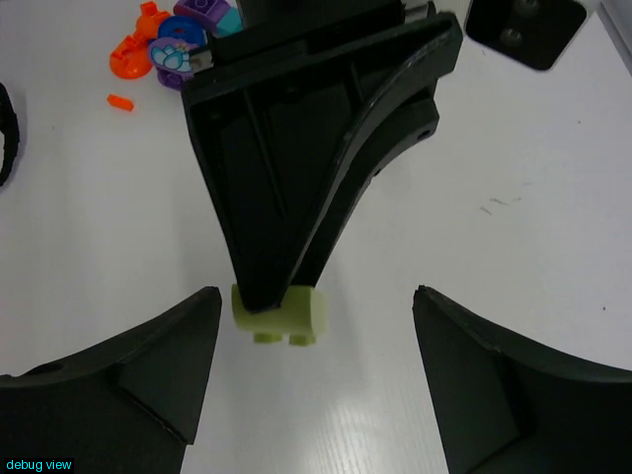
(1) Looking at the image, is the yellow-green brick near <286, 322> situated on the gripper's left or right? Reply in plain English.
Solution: Left, judging by the image.
